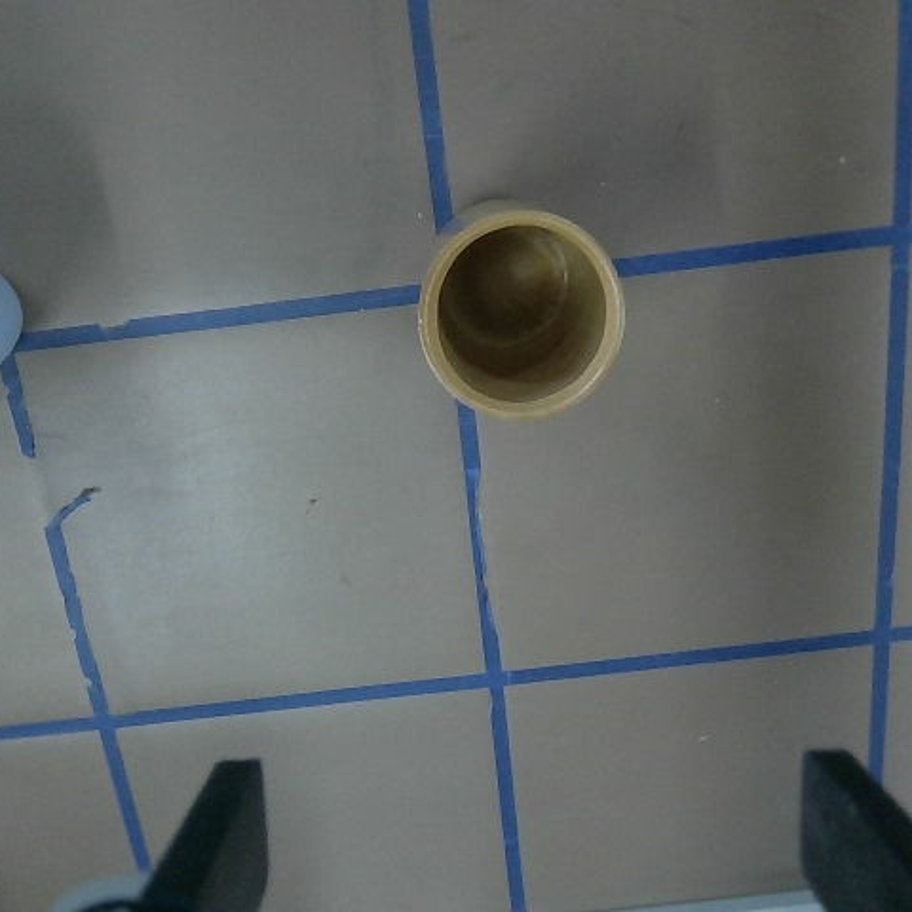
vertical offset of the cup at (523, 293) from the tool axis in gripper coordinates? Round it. Go 12 centimeters up.
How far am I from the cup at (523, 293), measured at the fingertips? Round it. Estimated at 33 centimeters.
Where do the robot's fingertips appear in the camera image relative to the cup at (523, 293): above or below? In the camera image, the robot's fingertips are below the cup at (523, 293).
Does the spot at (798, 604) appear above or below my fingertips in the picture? In the picture, the spot at (798, 604) is above the fingertips.
